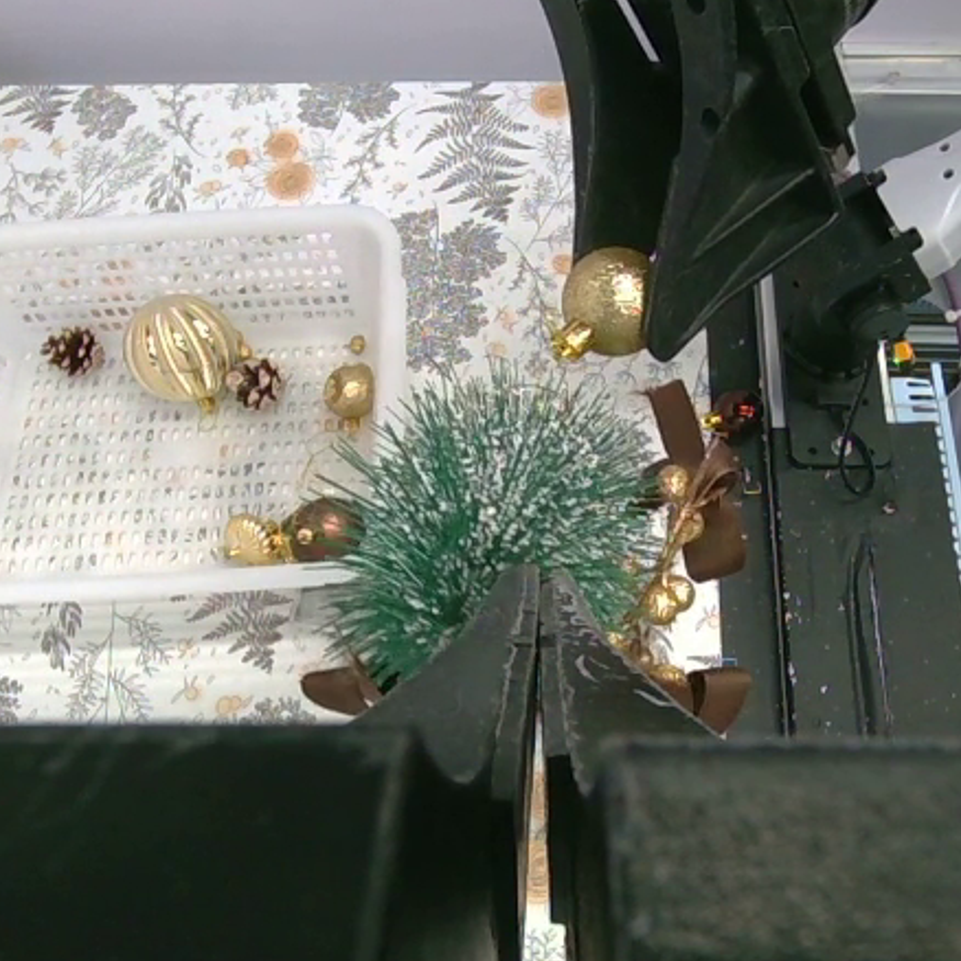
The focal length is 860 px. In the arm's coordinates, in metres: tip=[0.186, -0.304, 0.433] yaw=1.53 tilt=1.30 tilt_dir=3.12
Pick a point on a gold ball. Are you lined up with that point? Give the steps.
Gold ball: pixel (604, 290)
Where the gripper would land if lowered vertically: (567, 794)
Gap right in the picture ≈ 0.017 m
Gap up in the picture ≈ 0.134 m
Picture right, in the arm's axes = (cos(yaw), sin(yaw)) = (cos(1.53), sin(1.53)) = (0.041, 0.999)
Picture up, in the arm's axes = (-sin(yaw), cos(yaw)) = (-0.999, 0.041)
Move = gap right × picture right + gap up × picture up = 0.017 × (0.041, 0.999) + 0.134 × (-0.999, 0.041) = (-0.133, 0.022) m
Target = tip + move = (0.186, -0.304) + (-0.133, 0.022) = (0.053, -0.282) m
Distance to move = √((-0.133)² + 0.022²) = 0.135 m
Lined up (within 0.02 m)? 0.135 ≥ 0.02, so no
